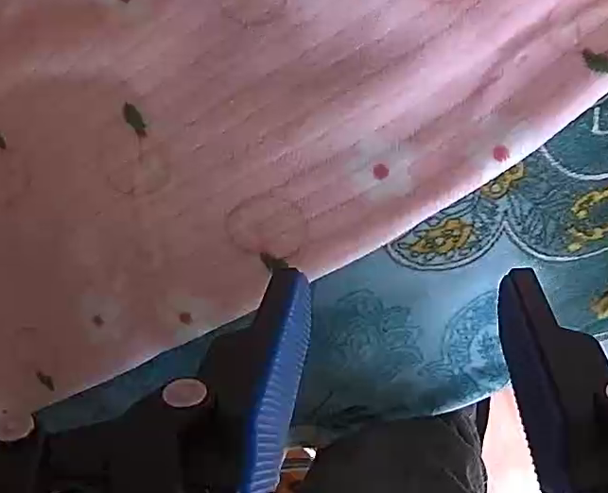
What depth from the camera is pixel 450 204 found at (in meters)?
0.30

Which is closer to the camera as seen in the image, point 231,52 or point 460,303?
point 231,52

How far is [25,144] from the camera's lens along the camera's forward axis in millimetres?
313

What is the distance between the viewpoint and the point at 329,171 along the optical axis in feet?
0.97

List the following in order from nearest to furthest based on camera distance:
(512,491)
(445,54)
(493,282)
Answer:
1. (445,54)
2. (493,282)
3. (512,491)

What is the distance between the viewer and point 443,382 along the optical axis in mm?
369

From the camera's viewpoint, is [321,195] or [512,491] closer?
[321,195]

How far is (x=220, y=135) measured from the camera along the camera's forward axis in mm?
294

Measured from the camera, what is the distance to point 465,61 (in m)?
0.26

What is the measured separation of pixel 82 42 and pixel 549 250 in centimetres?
28.6

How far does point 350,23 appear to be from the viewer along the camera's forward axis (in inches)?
10.20

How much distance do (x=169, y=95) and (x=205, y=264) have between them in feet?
0.31

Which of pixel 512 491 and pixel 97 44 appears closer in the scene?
pixel 97 44

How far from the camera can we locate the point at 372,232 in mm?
307

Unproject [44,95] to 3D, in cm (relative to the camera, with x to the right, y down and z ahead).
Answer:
(-14.8, -7.7, 29.8)

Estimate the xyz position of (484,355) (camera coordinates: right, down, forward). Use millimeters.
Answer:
(112, 72, 357)

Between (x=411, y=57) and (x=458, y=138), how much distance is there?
4.8cm

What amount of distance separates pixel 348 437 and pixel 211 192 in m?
0.20

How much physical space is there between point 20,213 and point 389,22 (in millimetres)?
248

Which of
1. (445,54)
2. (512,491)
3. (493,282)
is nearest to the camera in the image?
(445,54)

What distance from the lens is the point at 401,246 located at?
0.32 m

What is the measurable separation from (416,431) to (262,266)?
159mm

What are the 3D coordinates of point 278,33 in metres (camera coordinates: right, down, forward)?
(-0.014, -0.102, 0.269)
